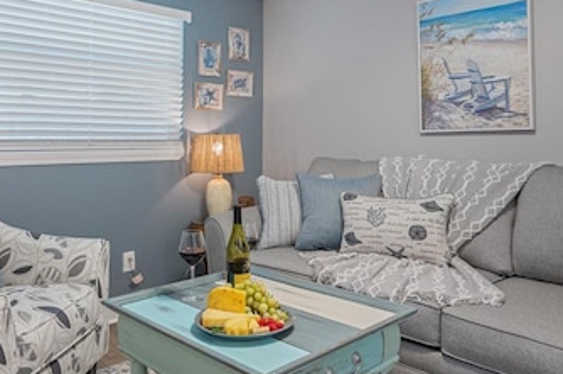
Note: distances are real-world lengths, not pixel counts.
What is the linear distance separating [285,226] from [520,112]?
1.42 m

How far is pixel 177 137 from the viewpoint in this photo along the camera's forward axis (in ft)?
11.3

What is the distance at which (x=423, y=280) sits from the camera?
217cm

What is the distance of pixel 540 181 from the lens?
2411 mm

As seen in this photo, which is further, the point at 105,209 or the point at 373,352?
the point at 105,209

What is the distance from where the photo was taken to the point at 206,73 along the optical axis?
3.54 meters

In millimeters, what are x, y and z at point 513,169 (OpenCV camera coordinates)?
(1155, -99, 2538)

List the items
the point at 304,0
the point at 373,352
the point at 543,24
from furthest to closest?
1. the point at 304,0
2. the point at 543,24
3. the point at 373,352

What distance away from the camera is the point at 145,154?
3245mm

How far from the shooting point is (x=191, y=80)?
3468mm

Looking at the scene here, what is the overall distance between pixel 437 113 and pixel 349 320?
6.06 ft

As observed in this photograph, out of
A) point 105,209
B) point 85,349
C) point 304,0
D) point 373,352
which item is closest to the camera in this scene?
point 373,352

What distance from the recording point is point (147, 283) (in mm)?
3308

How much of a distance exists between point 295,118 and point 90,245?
1.93 m

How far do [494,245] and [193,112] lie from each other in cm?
212

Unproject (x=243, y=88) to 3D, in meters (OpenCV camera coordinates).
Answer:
(-0.30, -0.78, 3.81)

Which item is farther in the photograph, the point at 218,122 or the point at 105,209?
the point at 218,122

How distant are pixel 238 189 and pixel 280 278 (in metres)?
1.99

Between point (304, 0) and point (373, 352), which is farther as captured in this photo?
point (304, 0)

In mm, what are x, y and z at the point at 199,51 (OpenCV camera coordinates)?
(-597, -989, 3487)

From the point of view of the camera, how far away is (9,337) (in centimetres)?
161

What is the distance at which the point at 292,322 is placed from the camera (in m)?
1.47

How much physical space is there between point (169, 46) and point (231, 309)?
237 centimetres
